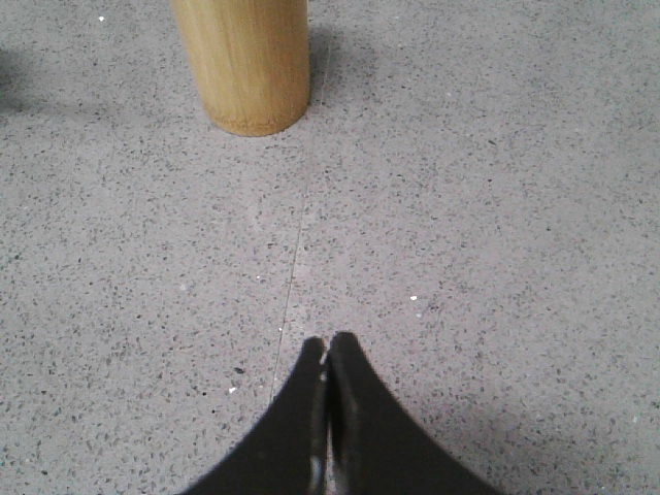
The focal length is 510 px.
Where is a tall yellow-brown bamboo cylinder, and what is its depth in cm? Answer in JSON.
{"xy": [245, 45], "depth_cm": 28.7}
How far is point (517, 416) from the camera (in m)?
0.259
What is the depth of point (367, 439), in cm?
7.3
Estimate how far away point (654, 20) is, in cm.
42.1
